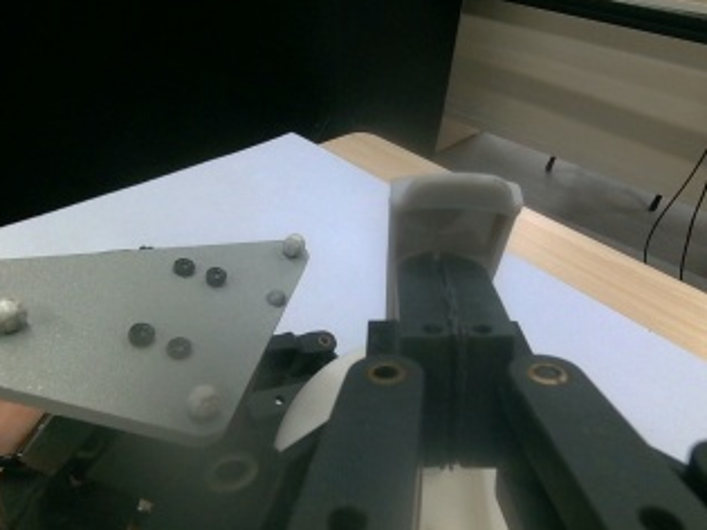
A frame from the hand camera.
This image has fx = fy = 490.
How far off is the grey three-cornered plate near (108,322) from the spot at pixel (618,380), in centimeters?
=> 28.0 centimeters
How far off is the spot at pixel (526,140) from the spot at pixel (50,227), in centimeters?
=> 134.6 centimeters
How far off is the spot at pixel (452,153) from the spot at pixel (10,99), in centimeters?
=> 157.3 centimeters
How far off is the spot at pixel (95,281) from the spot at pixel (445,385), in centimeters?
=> 7.1 centimeters
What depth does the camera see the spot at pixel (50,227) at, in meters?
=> 0.405 meters
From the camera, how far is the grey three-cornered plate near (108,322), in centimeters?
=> 9.5 centimeters
